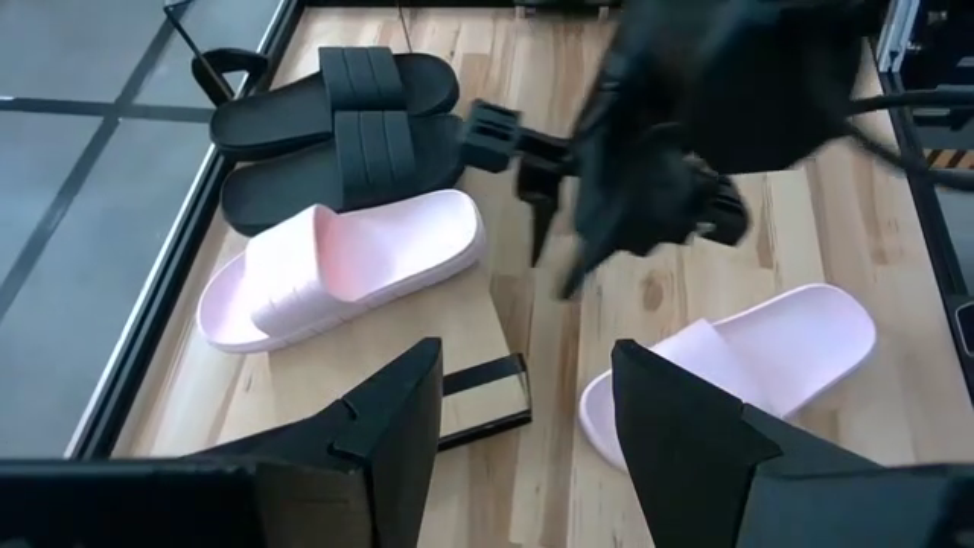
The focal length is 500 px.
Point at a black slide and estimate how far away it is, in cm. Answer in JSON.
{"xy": [276, 122], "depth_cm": 49.8}
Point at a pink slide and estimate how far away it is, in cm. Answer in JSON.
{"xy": [332, 264], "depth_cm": 41.2}
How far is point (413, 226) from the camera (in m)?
0.432
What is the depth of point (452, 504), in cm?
40.0
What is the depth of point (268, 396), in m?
0.452
